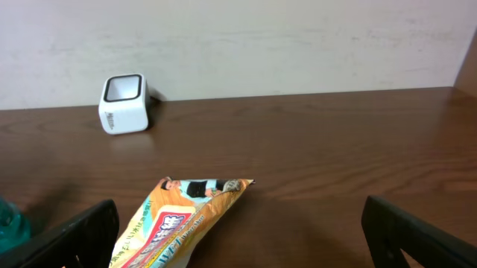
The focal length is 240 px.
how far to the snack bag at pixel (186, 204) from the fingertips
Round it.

approx. 17 centimeters

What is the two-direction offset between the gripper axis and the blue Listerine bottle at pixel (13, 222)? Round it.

24 centimeters to the left; 12 centimeters down

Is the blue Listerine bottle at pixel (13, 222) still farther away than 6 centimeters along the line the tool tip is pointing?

yep

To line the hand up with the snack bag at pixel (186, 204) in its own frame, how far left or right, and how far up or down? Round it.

5 centimeters to the left; 10 centimeters down

